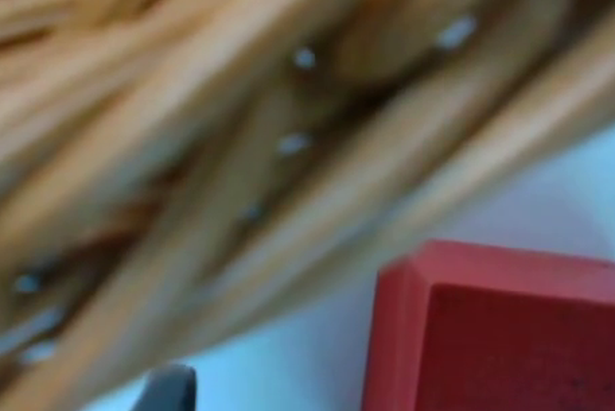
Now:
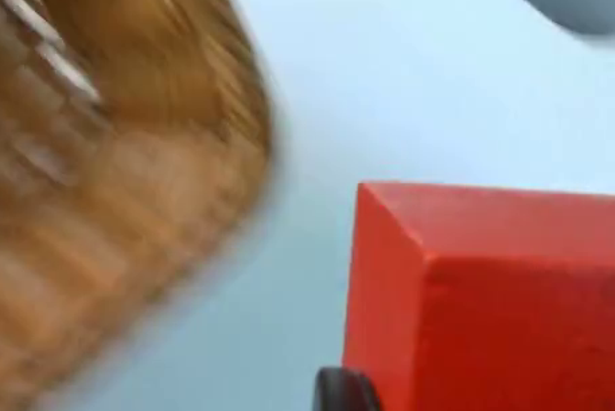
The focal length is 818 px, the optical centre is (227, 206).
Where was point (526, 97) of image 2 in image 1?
out of view
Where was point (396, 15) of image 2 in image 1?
out of view
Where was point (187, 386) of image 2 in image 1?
out of view
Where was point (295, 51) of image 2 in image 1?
out of view
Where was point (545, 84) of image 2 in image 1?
out of view
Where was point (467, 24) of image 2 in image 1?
out of view
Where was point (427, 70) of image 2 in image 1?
out of view
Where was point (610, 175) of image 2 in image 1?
out of view
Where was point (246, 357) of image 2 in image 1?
out of view
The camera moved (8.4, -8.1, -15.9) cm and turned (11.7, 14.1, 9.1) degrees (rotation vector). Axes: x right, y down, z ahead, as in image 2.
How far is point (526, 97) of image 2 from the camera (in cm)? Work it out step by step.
Same point in image 1: out of view, so can't triangulate
Depth ≈ 40.0 cm
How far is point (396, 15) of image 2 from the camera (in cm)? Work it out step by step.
Same point in image 1: out of view, so can't triangulate
Depth ≈ 38.8 cm
